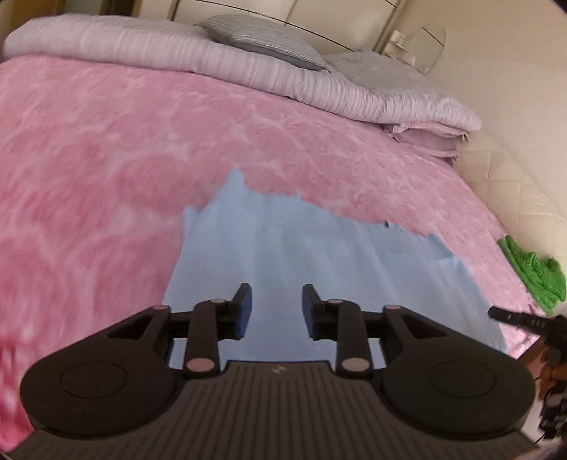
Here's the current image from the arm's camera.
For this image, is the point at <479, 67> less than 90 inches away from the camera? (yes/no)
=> Yes
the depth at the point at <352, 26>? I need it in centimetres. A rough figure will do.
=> Roughly 159 centimetres.
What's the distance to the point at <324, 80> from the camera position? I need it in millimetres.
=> That's 721 millimetres.
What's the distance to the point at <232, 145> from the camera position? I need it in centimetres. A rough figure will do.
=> The camera is 44 centimetres from the point at <232, 145>.
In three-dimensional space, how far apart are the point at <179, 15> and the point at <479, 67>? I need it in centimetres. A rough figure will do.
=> Roughly 198 centimetres in a straight line.
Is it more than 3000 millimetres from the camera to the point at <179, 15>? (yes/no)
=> No
